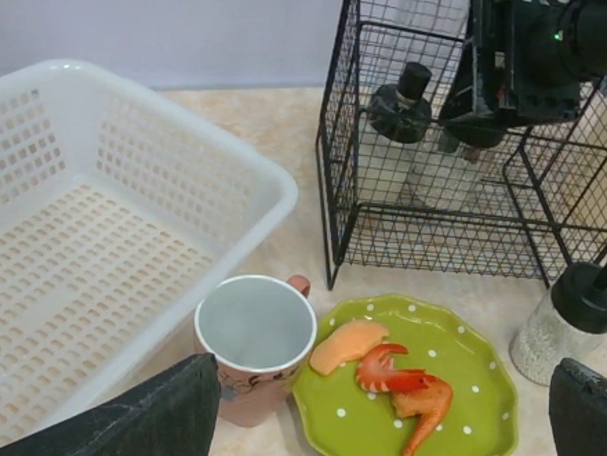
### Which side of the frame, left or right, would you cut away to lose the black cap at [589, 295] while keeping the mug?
right

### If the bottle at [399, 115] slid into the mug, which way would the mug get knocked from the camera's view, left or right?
left

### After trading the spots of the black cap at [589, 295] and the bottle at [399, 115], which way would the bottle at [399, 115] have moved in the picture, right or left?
right

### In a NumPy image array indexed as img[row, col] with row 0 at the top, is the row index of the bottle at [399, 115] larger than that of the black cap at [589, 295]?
no

